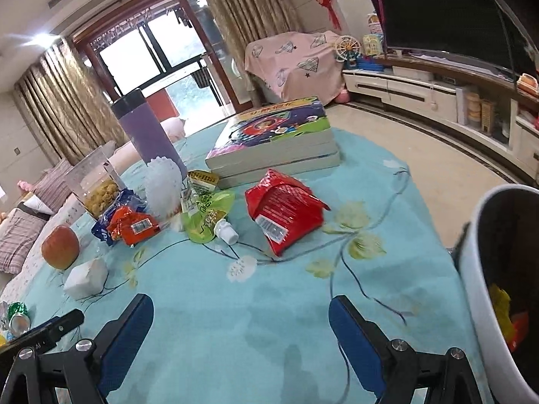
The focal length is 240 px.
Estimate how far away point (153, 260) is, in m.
0.270
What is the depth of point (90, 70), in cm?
181.1
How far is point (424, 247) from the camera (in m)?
0.134
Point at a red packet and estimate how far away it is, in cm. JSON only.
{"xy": [283, 208], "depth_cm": 19.9}
